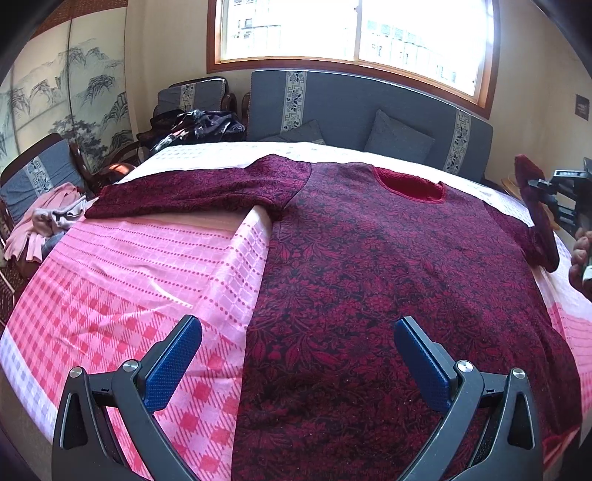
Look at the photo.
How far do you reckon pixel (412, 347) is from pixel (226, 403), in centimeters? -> 14.0 cm
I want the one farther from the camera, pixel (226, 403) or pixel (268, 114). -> pixel (268, 114)
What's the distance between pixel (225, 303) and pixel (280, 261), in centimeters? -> 7.4 cm
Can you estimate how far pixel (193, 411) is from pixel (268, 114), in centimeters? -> 140.3 cm
